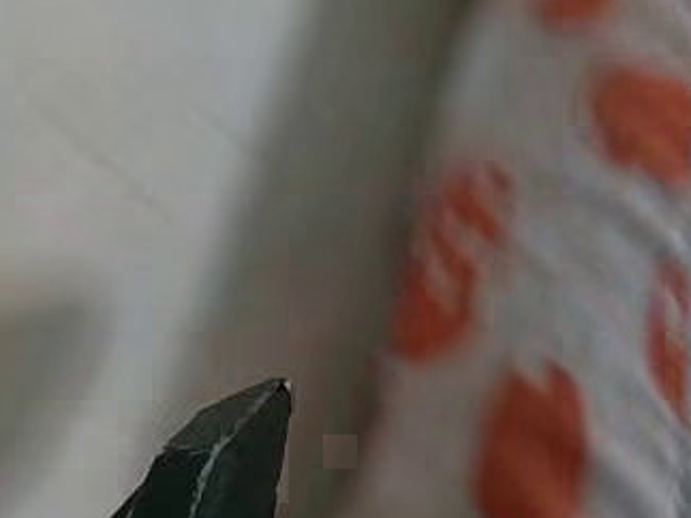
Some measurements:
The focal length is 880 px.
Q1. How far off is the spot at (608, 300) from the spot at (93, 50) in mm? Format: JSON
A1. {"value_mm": 91}

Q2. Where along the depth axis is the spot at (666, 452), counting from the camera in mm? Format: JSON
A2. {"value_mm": 125}

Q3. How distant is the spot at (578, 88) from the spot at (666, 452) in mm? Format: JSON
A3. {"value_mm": 74}

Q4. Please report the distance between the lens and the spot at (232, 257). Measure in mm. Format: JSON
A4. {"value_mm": 156}

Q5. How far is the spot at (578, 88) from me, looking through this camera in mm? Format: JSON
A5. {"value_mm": 166}

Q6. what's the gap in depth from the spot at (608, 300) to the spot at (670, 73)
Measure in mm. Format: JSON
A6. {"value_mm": 23}

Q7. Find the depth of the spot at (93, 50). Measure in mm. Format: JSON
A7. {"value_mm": 139}

